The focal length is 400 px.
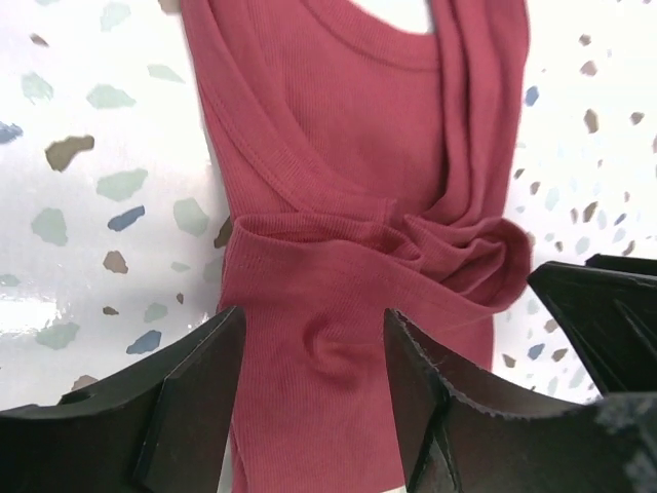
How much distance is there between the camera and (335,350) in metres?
0.205

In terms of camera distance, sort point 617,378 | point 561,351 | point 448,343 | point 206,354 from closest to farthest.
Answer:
point 206,354 → point 617,378 → point 448,343 → point 561,351

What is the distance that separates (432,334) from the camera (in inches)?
9.48

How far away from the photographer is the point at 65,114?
158 mm

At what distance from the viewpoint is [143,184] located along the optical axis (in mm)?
174

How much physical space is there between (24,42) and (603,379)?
0.840 ft

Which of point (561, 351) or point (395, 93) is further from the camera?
point (561, 351)

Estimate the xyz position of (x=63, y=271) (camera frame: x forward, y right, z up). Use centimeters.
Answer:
(16.5, -11.3, -0.9)

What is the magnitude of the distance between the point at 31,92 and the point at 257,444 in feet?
0.583

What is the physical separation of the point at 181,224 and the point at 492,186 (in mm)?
184

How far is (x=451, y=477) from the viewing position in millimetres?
68

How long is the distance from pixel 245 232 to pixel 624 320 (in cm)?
15.3

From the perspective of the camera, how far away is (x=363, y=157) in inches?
8.42

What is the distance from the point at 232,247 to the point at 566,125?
264 mm

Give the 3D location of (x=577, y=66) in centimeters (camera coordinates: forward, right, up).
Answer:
(28.9, 17.7, 13.4)

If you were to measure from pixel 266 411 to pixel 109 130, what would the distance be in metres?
0.143

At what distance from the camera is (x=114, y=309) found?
0.578 ft

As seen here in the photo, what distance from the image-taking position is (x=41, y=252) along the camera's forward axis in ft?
0.527

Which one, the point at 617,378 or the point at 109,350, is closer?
the point at 617,378

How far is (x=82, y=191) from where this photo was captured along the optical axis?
0.538ft

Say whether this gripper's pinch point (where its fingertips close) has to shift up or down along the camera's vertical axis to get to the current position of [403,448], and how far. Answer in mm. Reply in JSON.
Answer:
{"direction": "down", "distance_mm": 30}

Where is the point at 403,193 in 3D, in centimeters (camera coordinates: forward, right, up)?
(22.7, 3.9, 3.2)

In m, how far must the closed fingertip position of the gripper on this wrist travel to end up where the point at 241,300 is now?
0.045

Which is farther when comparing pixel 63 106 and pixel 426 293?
pixel 426 293

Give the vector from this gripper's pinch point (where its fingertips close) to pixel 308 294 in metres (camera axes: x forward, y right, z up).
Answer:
(0.042, -0.004, 0.003)

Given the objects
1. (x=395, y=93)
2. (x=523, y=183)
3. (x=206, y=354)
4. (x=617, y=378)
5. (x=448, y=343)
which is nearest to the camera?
(x=206, y=354)

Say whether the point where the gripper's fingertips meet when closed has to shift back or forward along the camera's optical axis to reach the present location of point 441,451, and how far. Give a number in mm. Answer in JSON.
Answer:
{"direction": "back", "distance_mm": 74}
